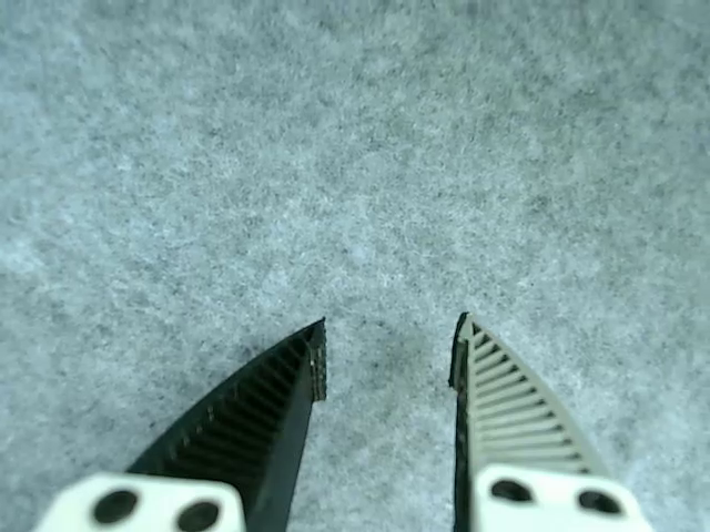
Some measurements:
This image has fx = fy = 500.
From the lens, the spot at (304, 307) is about 129 mm away.
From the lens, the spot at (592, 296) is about 144 mm away.
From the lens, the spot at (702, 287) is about 150 mm away.
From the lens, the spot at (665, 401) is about 155 mm away.
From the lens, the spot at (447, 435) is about 143 mm away.
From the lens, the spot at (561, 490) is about 74 mm away.
